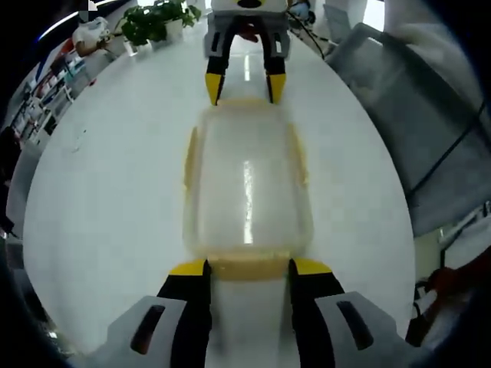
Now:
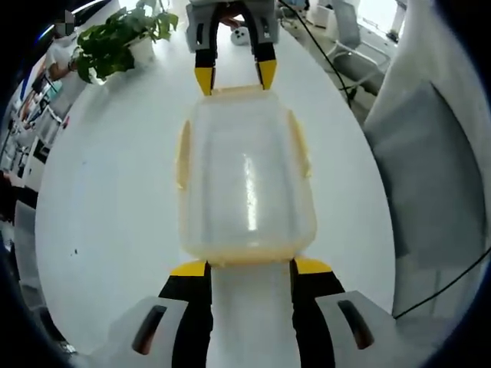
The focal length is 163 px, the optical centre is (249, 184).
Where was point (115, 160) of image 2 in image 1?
[149, 74]
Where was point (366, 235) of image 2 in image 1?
[331, 94]
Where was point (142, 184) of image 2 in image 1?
[169, 75]
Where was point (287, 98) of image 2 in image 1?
hidden
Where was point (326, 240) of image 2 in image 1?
[295, 87]
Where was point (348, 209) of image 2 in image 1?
[312, 80]
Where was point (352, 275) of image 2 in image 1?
[325, 110]
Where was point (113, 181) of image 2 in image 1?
[145, 80]
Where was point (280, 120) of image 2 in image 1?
hidden
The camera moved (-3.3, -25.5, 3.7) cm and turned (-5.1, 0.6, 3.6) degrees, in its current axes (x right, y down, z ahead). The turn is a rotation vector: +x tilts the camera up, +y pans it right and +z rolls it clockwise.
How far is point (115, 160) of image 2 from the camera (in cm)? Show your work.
In image 1: (149, 74)
Lens distortion: too large to triangulate
Depth by eye ≈ 22.9 cm
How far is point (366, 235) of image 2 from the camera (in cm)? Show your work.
In image 1: (331, 94)
Lens distortion: too large to triangulate
Depth by eye ≈ 17.5 cm
